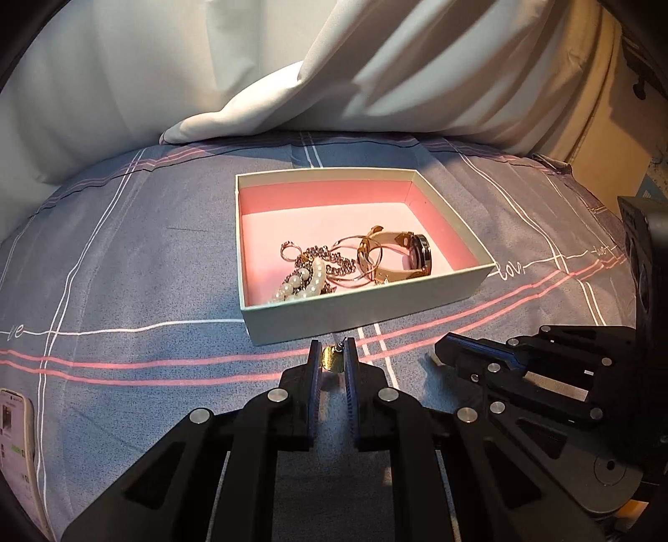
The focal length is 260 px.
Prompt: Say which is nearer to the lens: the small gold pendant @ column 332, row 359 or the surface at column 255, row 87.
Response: The small gold pendant @ column 332, row 359.

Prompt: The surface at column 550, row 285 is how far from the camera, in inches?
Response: 9.2 inches.

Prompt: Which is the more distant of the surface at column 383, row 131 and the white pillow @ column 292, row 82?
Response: The surface at column 383, row 131.

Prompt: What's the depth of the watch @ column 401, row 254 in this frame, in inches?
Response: 9.5 inches.

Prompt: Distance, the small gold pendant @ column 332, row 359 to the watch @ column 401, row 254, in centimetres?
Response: 14.4 centimetres.

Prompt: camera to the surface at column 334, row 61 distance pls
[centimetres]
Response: 21.9 centimetres.

